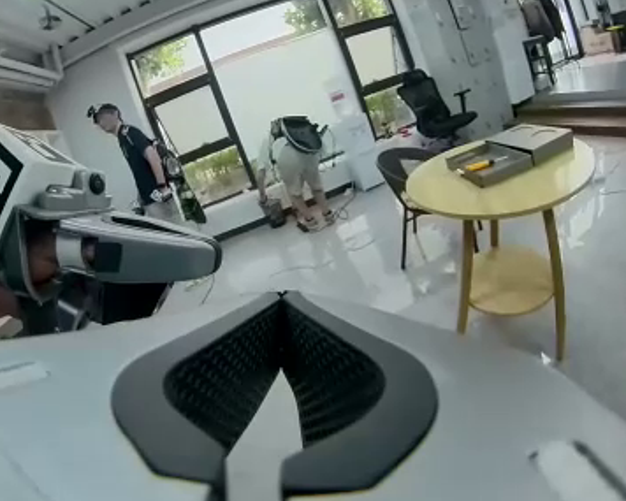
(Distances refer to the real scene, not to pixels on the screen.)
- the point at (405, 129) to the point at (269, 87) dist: 5.6 feet
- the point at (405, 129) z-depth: 9.1 feet
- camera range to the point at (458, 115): 8.1 feet
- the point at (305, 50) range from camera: 8.5 feet
